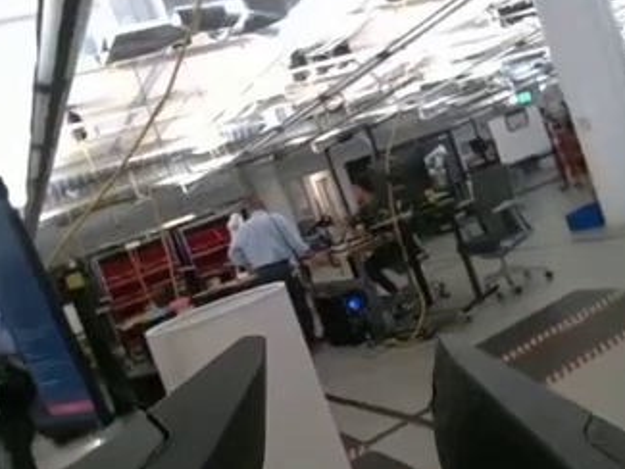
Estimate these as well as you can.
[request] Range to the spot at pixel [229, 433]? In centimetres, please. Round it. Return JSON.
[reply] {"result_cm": 7}
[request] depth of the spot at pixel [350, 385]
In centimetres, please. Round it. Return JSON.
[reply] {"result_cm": 395}
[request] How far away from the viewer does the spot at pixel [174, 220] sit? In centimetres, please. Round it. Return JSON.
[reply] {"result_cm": 476}
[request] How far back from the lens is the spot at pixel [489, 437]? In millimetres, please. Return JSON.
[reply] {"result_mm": 80}
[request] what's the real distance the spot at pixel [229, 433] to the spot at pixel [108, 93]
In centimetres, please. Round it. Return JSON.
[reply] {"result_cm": 458}
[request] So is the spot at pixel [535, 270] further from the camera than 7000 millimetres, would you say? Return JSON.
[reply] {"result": false}
